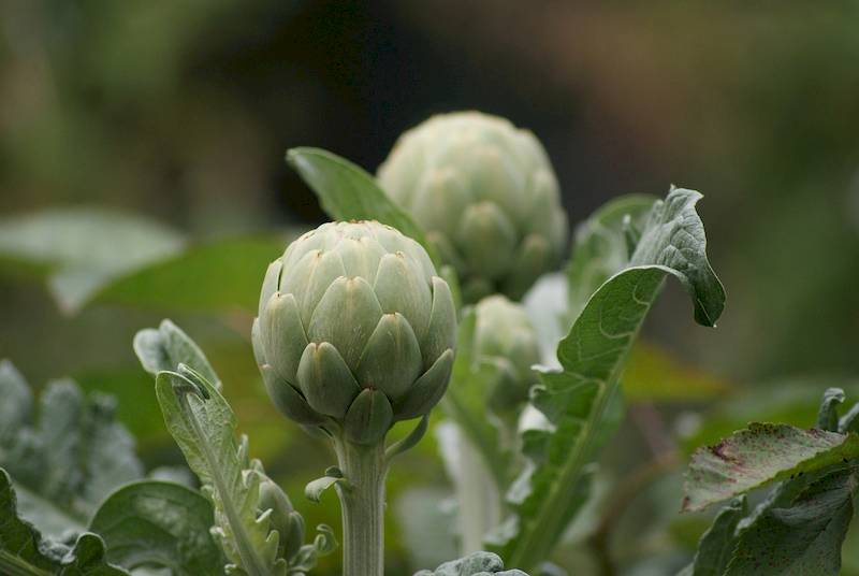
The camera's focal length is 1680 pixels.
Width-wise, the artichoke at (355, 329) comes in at 8.4 cm.
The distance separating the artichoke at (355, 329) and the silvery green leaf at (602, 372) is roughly 13.8 cm.
